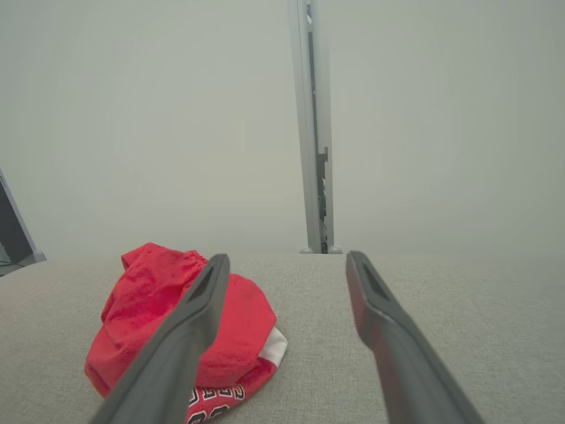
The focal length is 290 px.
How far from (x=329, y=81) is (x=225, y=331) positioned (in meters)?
0.586

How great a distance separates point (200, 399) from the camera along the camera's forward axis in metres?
0.195

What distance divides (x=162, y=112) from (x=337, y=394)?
73.5 centimetres

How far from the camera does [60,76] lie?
29.95 inches

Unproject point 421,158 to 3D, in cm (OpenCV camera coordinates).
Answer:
(30.8, -11.9, 65.0)

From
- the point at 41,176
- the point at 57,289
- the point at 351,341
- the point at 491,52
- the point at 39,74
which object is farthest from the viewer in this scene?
the point at 41,176

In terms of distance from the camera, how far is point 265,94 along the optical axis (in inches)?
26.68

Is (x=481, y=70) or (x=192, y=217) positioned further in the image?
(x=192, y=217)

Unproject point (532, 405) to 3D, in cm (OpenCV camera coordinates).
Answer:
(18.4, 14.2, 19.4)

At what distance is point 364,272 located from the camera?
91 millimetres

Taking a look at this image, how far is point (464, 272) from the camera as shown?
37.5cm

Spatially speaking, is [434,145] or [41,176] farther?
[41,176]

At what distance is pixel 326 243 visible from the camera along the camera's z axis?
777 millimetres

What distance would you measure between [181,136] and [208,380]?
66.4cm

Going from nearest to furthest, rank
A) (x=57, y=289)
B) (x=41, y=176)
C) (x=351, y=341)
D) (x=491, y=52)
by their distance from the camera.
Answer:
(x=351, y=341) < (x=57, y=289) < (x=491, y=52) < (x=41, y=176)

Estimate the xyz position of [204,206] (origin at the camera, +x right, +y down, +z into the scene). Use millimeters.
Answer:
(-215, -13, 802)

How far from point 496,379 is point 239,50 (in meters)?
0.708

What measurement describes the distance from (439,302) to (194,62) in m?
0.687

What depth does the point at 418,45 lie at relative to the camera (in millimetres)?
587

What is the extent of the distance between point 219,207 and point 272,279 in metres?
0.440

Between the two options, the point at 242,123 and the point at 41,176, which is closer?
the point at 242,123

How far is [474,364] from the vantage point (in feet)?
0.760

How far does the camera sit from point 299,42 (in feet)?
2.081
